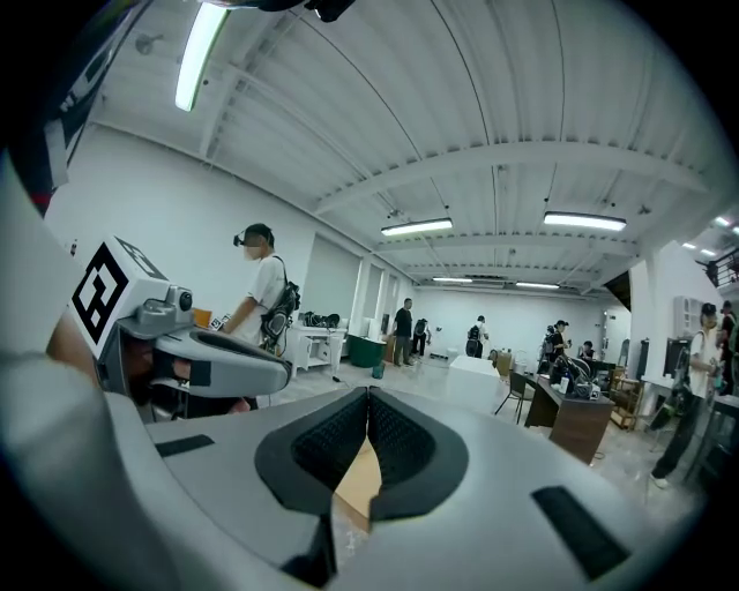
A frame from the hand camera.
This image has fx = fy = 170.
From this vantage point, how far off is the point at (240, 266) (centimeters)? 212.6 centimeters
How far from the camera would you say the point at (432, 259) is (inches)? 170.8 inches
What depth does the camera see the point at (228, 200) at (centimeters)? 183.0 centimeters
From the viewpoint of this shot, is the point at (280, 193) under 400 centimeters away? yep
